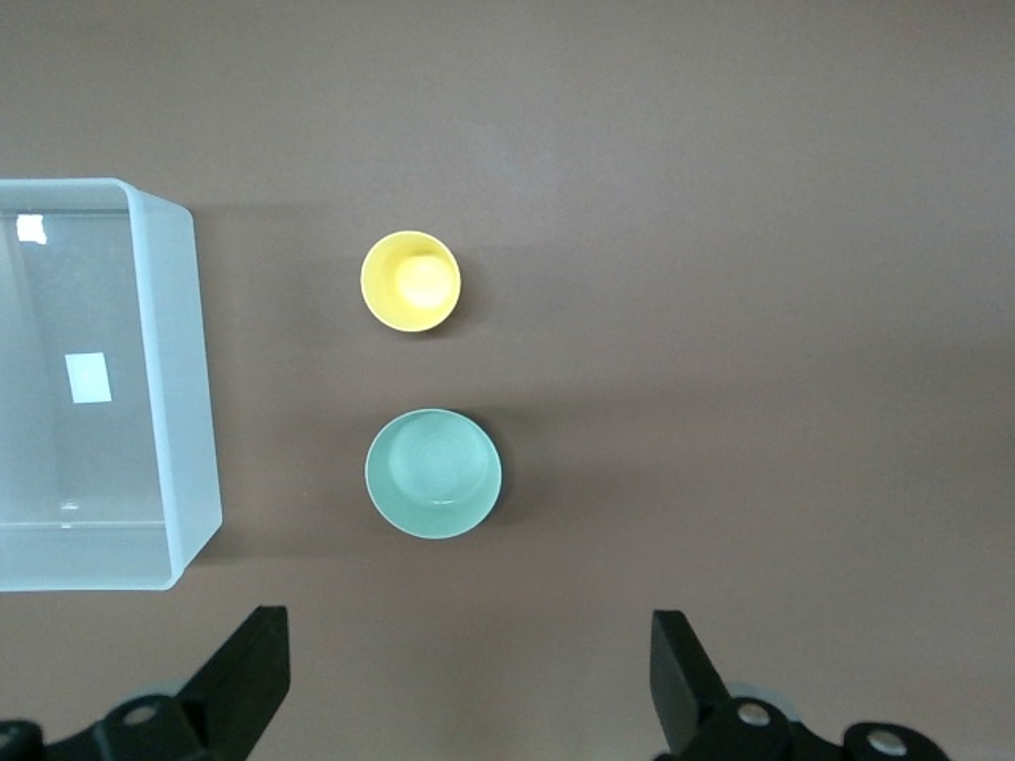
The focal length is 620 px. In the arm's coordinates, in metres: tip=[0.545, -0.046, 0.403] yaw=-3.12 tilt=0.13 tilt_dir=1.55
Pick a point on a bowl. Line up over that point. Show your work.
Bowl: at (432, 460)
Going straight down, the gripper lands at: (503, 359)
Error right in the image: about -0.069 m
Error up in the image: about -0.095 m
Image right, in the arm's axes = (cos(yaw), sin(yaw)) = (cos(-3.12), sin(-3.12)) = (-1.000, -0.022)
Image up, in the arm's axes = (-sin(yaw), cos(yaw)) = (0.022, -1.000)
Move = error right * image right + error up * image up = -0.069 * (-1.000, -0.022) + (-0.095) * (0.022, -1.000) = (0.067, 0.097) m
New position = tip + move = (0.545, -0.046) + (0.067, 0.097) = (0.612, 0.051) m
Length of the move = sqrt(0.067^2 + 0.097^2) = 0.118 m
Lined up to begin with (within 0.02 m)? 0.118 >= 0.02, so no
